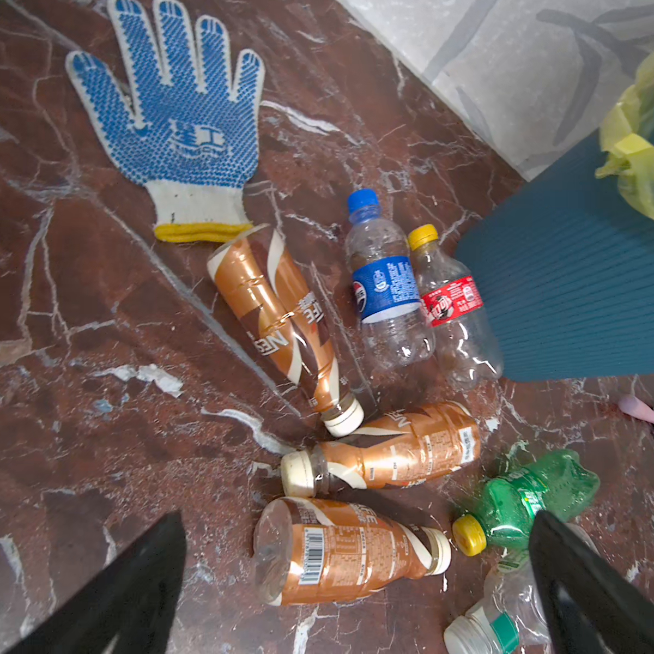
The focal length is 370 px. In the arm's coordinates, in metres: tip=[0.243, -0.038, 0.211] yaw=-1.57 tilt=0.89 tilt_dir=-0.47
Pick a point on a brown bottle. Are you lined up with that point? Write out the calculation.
Brown bottle: pixel (345, 552)
Going straight down, the gripper lands at: (211, 481)
Offset right in the image ≈ 0.077 m
Offset up in the image ≈ -0.039 m
Image right, in the arm's axes = (cos(yaw), sin(yaw)) = (cos(-1.57), sin(-1.57)) = (0.001, -1.000)
Image up, in the arm's axes = (-sin(yaw), cos(yaw)) = (1.000, 0.001)
Move = offset right * image right + offset up * image up = 0.077 * (0.001, -1.000) + (-0.039) * (1.000, 0.001) = (-0.039, -0.077) m
Target = tip + move = (0.243, -0.038) + (-0.039, -0.077) = (0.204, -0.115) m
Distance to move = sqrt((-0.039)^2 + (-0.077)^2) = 0.086 m
Lined up (within 0.02 m)? 0.086 >= 0.02, so no
